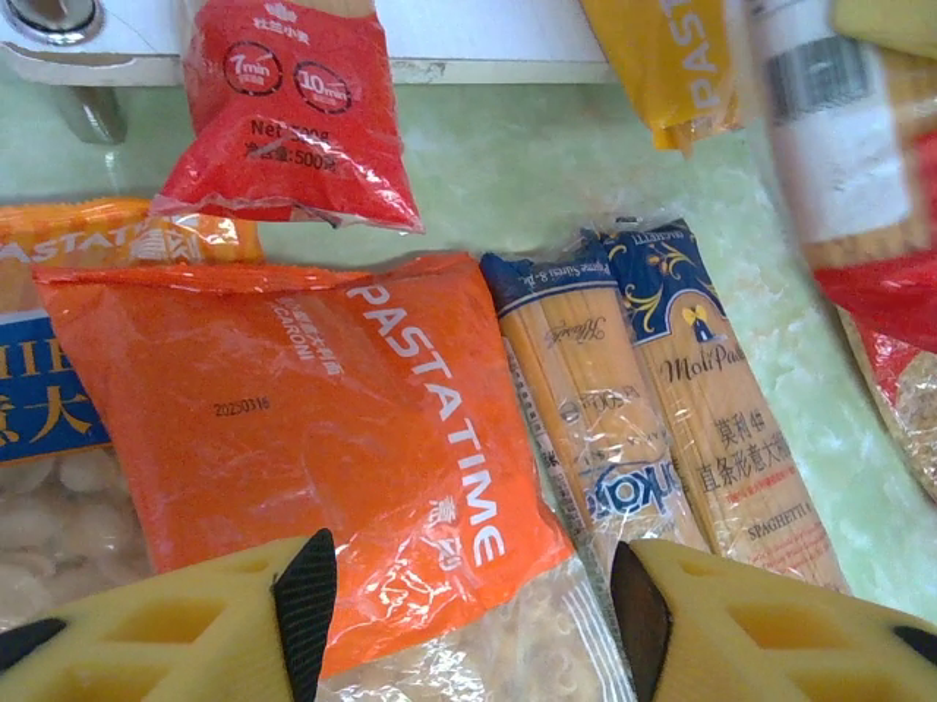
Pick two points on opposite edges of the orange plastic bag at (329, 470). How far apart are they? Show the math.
True size ≈ 14.8 cm
Edge pixels: (254, 265), (396, 650)
Size in the image = √((396 - 254)² + (650 - 265)²) = 410 px
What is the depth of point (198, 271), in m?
0.202
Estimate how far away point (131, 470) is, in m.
0.158
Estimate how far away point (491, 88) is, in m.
0.358
